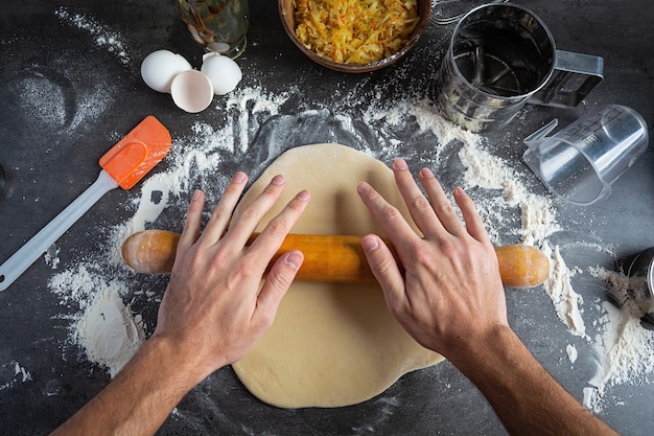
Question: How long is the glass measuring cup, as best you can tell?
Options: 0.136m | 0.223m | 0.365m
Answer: 0.136m

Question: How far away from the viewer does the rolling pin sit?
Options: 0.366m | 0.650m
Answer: 0.650m

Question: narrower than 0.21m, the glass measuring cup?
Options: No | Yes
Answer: Yes

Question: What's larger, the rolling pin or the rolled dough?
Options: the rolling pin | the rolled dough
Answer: the rolling pin

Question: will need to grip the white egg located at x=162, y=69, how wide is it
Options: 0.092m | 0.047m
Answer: 0.047m

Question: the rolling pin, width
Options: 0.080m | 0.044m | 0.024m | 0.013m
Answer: 0.044m

